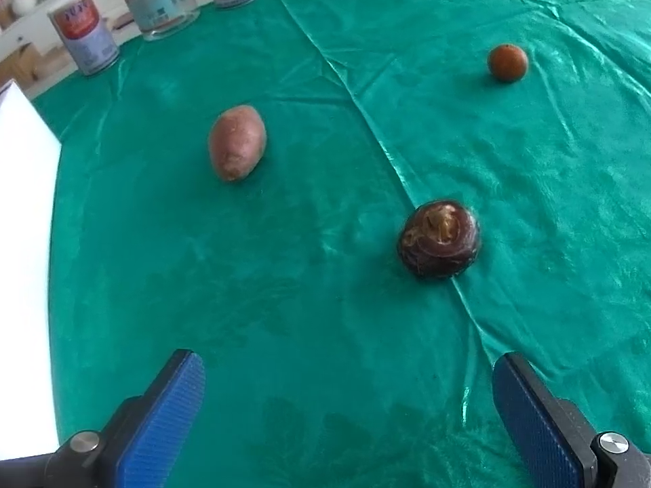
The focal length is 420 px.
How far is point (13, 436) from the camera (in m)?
0.155
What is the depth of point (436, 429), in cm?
17.2
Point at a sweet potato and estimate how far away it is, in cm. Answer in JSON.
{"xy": [236, 137], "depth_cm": 26.2}
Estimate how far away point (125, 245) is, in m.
0.273
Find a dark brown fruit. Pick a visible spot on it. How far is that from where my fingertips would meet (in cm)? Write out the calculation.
Where the fingertips would meet: pixel (345, 352), depth ~ 13.1 cm
Dark brown fruit: pixel (439, 242), depth ~ 20.2 cm
Ahead = object depth - fingertip depth = 20.2 - 13.1 = 7.1 cm
Right of the fingertips ~ 4.6 cm
Down from the fingertips ~ -3.5 cm
Distance = sqrt(ahead**2 + right**2 + down**2) = sqrt(7.1**2 + 4.6**2 + (-3.5)**2) = 9.2 cm
